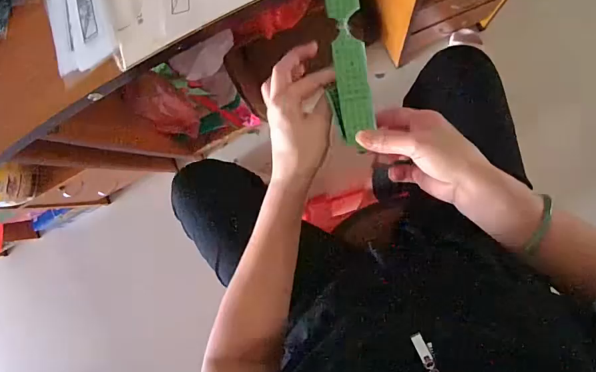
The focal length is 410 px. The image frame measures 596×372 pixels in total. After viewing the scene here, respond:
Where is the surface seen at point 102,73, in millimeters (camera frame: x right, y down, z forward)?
(-210, -109, 386)

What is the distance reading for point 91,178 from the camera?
91.5 centimetres

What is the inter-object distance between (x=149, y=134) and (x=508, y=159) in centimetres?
77.3

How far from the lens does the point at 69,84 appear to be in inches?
15.43

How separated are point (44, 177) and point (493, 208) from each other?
844 millimetres

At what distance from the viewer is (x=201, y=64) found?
2.643 feet

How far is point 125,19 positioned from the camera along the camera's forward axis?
1.240ft

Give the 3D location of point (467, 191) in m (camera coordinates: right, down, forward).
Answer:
(0.144, 0.008, 0.331)

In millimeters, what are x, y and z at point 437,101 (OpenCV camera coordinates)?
(197, -117, 547)

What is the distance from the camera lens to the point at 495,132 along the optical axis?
19.52 inches

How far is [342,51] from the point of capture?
14.14 inches

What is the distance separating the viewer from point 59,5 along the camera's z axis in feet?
1.295

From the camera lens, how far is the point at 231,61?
83.1 cm

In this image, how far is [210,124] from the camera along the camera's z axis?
1.057m
